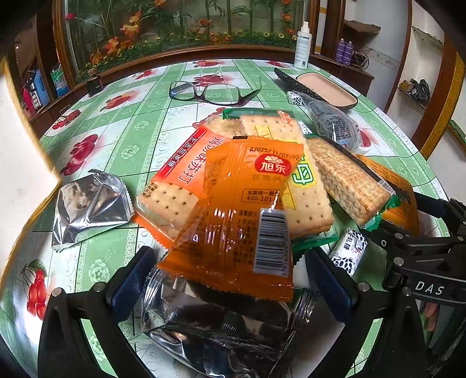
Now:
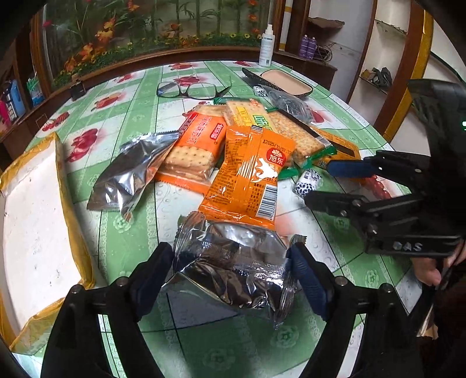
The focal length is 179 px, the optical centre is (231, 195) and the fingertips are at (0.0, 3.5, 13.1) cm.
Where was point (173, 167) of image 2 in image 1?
[153, 217]
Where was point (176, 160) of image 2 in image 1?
[158, 207]
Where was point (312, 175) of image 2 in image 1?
[356, 244]
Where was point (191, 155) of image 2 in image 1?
[179, 203]
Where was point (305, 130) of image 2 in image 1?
[362, 168]
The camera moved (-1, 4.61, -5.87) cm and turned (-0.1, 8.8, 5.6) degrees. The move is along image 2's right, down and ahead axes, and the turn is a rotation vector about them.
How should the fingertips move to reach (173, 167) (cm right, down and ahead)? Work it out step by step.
Same point in image 1: (153, 217)
Lens distortion: small
Corrected for the turn = (153, 217) rotated by (0.1, -8.8, -5.6) degrees = (121, 228)
Shift in y = 228 - 167 = 61 px
Pixels from centre = 228 - 195 = 33 px
Depth = (focal length · move down - pixels from centre · move ahead) / shift = (179 · 4.61 - 33 · (-5.87)) / 61 = (825.19 - (-193.71)) / 61 = 1018.9 / 61 = 16.7 cm
Right of the camera ≈ -5.7 cm
Down from the camera ≈ -2.7 cm
Offset = (right, down, depth) - fingertips = (-5.7, -2.7, 16.7) - (0.0, 3.5, 13.1) = (-5.7, -6.2, 3.6) cm
Would the fingertips close on that exact spot? no
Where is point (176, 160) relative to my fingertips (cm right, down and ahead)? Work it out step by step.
Same point in image 1: (158, 207)
Lens distortion: small
Corrected for the turn = (158, 207) rotated by (0.1, -8.8, -5.6) degrees = (125, 217)
Shift in y = 217 - 160 = 57 px
Pixels from centre = 217 - 195 = 22 px
Depth = (focal length · move down - pixels from centre · move ahead) / shift = (179 · 4.61 - 22 · (-5.87)) / 57 = (825.19 - (-129.14)) / 57 = 954.33 / 57 = 16.7 cm
Right of the camera ≈ -5.4 cm
Down from the camera ≈ -3.4 cm
Offset = (right, down, depth) - fingertips = (-5.4, -3.4, 16.7) - (0.0, 3.5, 13.1) = (-5.4, -6.9, 3.6) cm
Would the fingertips close on that exact spot? no
